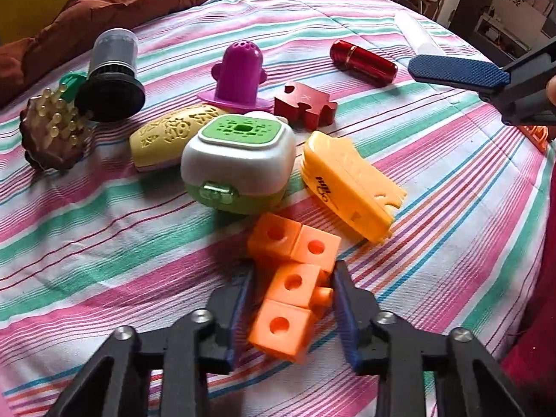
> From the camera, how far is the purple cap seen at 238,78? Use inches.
6.6 inches or so.
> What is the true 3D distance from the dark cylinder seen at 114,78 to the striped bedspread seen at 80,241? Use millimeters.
The distance is about 107 millimeters.
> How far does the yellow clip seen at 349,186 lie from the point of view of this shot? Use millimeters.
I'd estimate 131 millimeters.
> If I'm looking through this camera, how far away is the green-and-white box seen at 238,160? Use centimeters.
The depth is 10.5 centimeters.
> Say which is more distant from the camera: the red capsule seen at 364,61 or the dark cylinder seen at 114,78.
The red capsule, it's more distant.
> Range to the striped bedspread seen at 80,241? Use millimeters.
Close to 119 millimeters.
